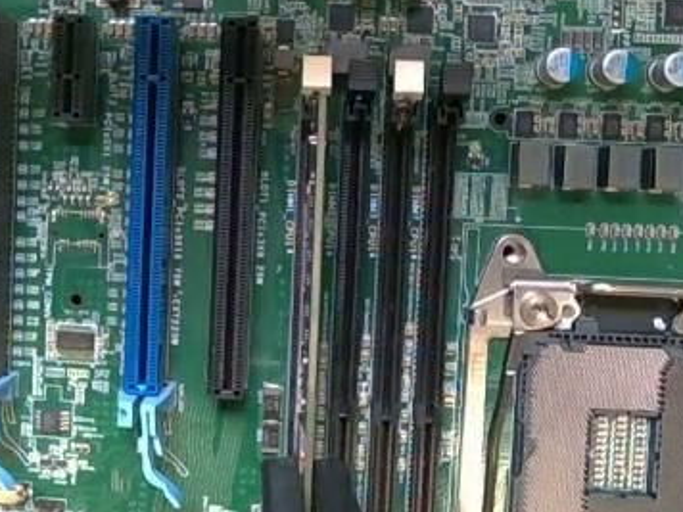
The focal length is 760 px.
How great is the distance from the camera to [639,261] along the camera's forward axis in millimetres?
192

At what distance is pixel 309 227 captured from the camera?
186 mm

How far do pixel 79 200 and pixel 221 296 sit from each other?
0.043 m

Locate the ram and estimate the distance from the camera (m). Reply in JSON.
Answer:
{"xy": [304, 305], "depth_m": 0.187}

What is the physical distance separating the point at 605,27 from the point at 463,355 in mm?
86

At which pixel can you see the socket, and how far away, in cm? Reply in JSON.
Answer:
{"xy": [622, 443], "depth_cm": 19.5}

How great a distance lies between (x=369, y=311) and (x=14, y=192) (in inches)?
3.69

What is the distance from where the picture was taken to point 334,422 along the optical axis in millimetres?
189

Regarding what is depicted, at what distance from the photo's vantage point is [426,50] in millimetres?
180

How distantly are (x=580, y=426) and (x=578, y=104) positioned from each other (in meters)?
0.078

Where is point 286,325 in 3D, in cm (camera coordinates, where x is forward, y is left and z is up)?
(18.9, 1.4, -1.7)

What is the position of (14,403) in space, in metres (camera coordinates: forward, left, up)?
(0.187, 0.083, -0.038)

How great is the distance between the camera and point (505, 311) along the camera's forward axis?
0.190 m

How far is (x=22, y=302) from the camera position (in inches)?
7.27

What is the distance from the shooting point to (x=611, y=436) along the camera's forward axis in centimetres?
19.5

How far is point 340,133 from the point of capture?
183 mm
